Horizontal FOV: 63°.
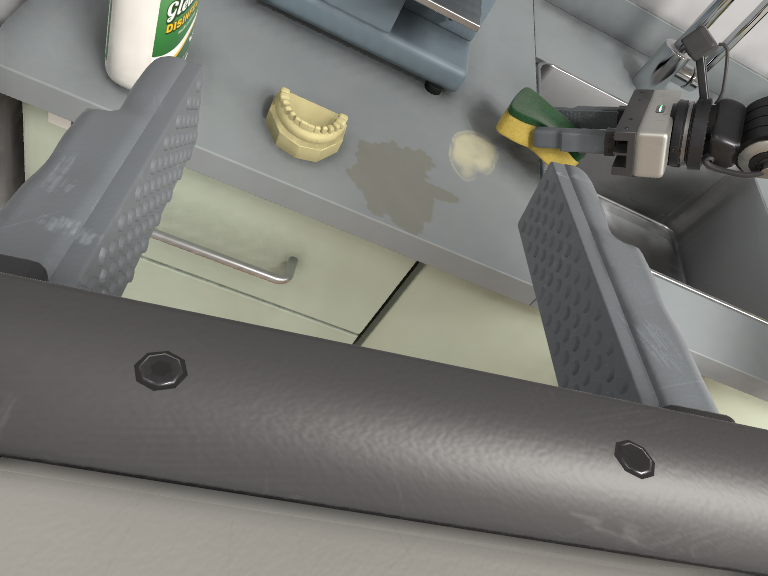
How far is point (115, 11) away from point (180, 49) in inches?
2.52

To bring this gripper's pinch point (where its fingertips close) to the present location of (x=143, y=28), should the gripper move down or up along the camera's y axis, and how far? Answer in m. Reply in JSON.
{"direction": "up", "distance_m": 0.166}

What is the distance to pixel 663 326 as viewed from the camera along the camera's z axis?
111 mm

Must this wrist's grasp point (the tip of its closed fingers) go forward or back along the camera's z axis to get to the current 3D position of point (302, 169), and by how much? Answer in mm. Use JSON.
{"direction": "forward", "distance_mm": 414}

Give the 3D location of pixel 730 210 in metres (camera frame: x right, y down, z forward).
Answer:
(0.543, -0.121, 0.977)

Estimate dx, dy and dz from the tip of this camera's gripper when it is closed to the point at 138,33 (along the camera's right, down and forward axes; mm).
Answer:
(-187, -164, 333)

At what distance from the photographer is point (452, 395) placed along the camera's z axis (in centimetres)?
6.7

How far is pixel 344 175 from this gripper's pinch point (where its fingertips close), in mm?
440

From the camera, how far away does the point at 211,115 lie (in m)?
0.553

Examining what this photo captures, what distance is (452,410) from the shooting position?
0.066 meters

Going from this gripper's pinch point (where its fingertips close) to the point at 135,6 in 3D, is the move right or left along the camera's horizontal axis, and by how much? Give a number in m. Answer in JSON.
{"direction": "left", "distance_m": 0.183}

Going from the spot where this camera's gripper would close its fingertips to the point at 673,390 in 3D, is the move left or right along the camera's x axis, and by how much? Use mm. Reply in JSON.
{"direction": "right", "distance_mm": 48}

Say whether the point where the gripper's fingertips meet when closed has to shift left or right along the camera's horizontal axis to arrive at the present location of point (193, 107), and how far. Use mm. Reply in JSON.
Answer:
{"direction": "left", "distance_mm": 38}

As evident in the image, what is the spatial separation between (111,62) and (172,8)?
0.076 metres

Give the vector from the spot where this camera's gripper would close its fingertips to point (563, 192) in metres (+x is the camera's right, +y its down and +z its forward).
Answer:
(0.042, 0.011, -0.010)

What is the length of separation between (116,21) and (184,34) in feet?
0.189

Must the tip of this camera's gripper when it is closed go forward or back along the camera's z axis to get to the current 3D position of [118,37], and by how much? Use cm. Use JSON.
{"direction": "forward", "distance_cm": 33.9}

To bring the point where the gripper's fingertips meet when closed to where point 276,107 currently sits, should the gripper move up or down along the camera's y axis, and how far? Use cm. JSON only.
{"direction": "up", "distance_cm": 13.1}

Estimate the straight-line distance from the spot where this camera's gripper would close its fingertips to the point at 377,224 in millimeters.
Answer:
422

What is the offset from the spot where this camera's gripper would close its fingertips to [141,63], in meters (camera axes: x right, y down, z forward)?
(-0.193, -0.149, 0.354)
